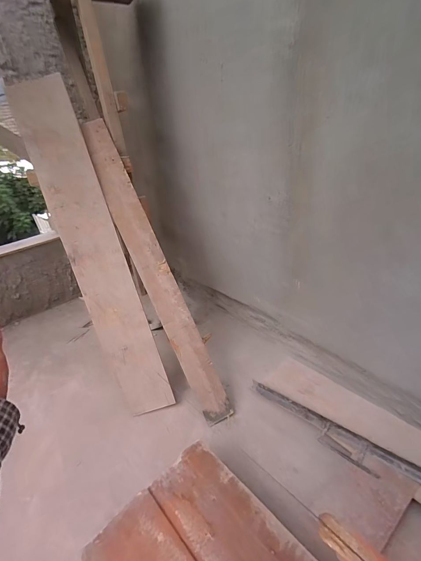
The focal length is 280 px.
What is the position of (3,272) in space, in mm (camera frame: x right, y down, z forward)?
(-1159, -45, 1584)

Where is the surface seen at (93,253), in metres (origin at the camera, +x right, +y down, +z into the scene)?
(-0.412, -0.097, 1.000)

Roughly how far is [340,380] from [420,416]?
257mm

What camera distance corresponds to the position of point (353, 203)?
2.729 feet

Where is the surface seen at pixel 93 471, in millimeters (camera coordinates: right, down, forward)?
(-384, 628, 942)

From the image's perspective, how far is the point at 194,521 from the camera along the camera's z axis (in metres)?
0.711

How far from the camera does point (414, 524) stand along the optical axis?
28.56 inches

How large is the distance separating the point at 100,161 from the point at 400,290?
104.2 cm

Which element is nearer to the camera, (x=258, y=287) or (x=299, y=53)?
(x=299, y=53)

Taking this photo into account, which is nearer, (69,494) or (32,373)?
(69,494)

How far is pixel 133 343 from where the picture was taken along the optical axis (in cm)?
105.8

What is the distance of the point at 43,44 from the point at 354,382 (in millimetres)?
2059

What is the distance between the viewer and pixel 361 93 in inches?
26.51

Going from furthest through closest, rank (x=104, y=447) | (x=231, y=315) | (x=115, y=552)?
1. (x=231, y=315)
2. (x=104, y=447)
3. (x=115, y=552)

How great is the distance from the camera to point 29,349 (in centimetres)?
145.8

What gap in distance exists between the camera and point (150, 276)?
1012 millimetres

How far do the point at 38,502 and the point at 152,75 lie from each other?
5.410 feet

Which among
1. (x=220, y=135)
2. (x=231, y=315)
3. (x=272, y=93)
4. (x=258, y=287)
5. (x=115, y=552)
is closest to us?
(x=115, y=552)

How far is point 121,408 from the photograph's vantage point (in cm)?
111.2

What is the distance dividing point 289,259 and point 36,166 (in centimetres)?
94.3

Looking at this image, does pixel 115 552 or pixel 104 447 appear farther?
pixel 104 447

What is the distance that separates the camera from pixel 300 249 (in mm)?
1039

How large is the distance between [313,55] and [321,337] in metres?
0.906
